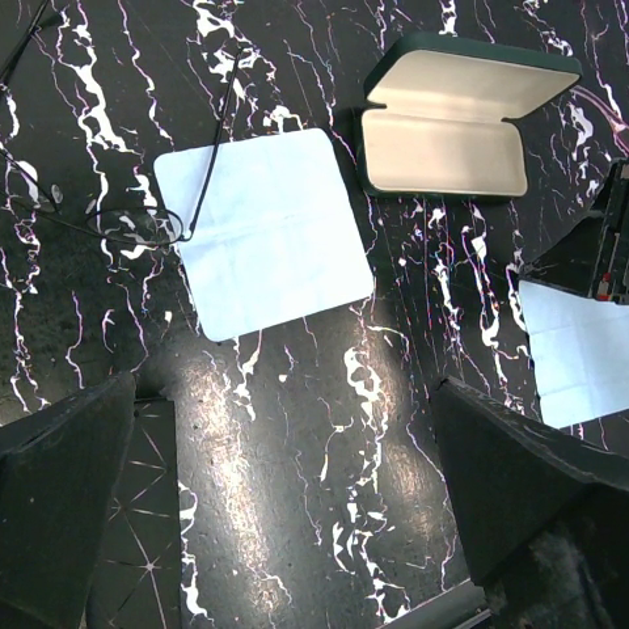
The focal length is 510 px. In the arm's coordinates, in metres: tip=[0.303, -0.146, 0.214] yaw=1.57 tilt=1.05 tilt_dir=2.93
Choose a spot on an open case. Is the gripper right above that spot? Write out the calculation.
Open case: at (456, 118)
Where the gripper would land: (177, 389)
Gap right in the image ≈ 0.222 m
Gap up in the image ≈ 0.230 m
Image right, in the arm's axes = (cos(yaw), sin(yaw)) = (cos(1.57), sin(1.57)) = (0.001, 1.000)
Image up, in the arm's axes = (-sin(yaw), cos(yaw)) = (-1.000, 0.001)
Move = gap right × image right + gap up × image up = 0.222 × (0.001, 1.000) + 0.230 × (-1.000, 0.001) = (-0.230, 0.222) m
Target = tip + move = (0.303, -0.146) + (-0.230, 0.222) = (0.073, 0.076) m
Distance to move = √((-0.230)² + 0.222²) = 0.320 m
Lined up (within 0.02 m)? 0.320 ≥ 0.02, so no
